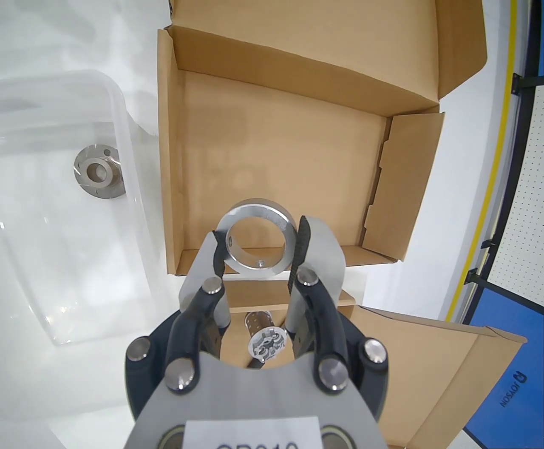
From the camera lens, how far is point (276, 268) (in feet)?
0.41

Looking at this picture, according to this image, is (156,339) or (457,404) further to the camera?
(457,404)

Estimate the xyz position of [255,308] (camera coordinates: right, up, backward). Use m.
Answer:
(-0.015, -0.108, -0.251)

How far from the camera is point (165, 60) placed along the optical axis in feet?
0.51

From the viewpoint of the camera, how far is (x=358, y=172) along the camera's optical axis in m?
0.32

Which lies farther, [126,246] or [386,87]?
[126,246]

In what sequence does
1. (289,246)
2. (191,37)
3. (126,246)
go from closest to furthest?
(289,246)
(191,37)
(126,246)

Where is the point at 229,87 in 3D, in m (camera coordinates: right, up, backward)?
(-0.044, 0.157, -0.232)

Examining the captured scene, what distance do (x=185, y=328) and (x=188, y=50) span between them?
22.7 cm

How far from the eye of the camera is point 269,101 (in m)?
0.25

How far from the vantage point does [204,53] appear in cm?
18.2

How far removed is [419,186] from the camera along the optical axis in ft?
0.88

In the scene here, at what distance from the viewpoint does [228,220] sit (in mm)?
119

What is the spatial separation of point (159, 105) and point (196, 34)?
67 millimetres

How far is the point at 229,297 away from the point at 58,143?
257 mm

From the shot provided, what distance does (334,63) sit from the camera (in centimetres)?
19.4

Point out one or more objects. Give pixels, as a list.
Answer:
- silver metal ring (241,259)

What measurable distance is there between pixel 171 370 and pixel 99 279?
0.912ft
